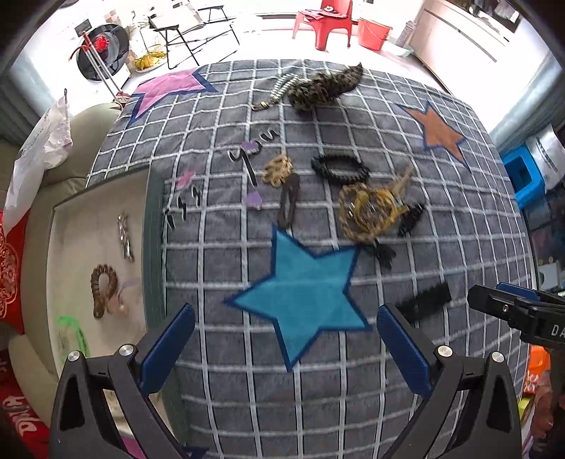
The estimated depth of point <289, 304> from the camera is 19.3 cm.
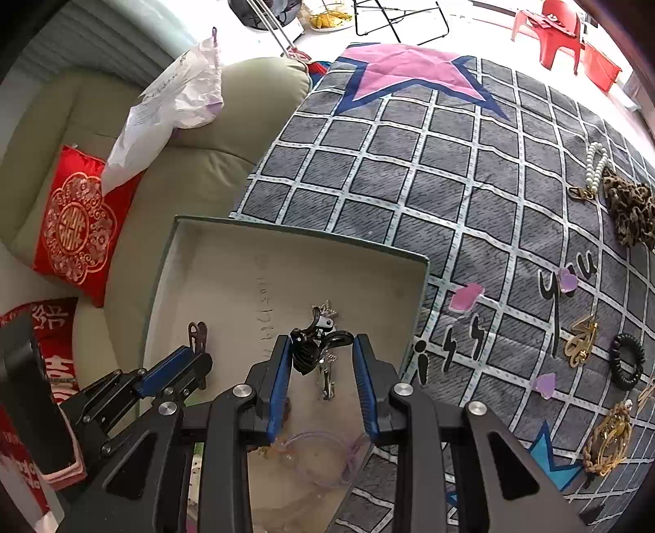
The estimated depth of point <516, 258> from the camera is 12.9 cm.
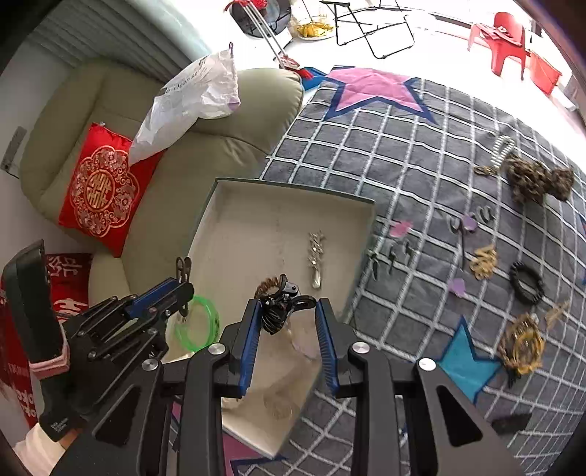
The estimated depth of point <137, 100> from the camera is 60.0 cm.
